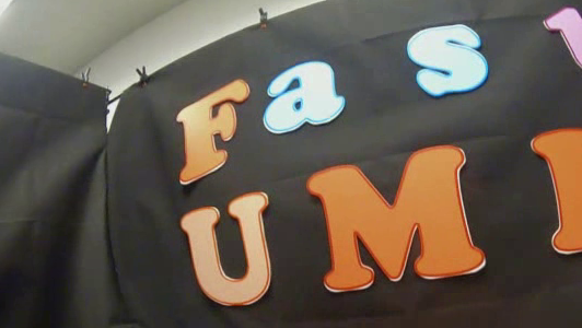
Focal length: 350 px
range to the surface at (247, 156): 99 centimetres.
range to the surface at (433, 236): 69 centimetres.
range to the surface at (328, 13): 108 centimetres.
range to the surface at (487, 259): 62 centimetres.
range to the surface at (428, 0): 92 centimetres.
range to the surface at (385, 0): 100 centimetres.
